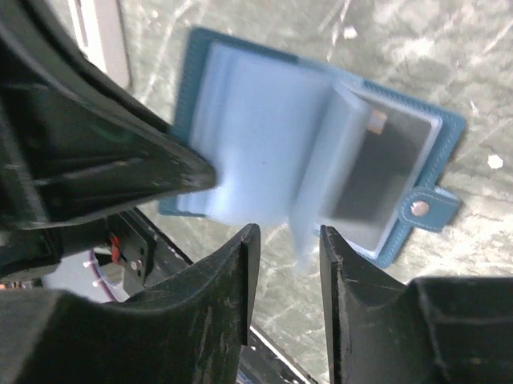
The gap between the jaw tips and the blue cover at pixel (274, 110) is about 67 mm.
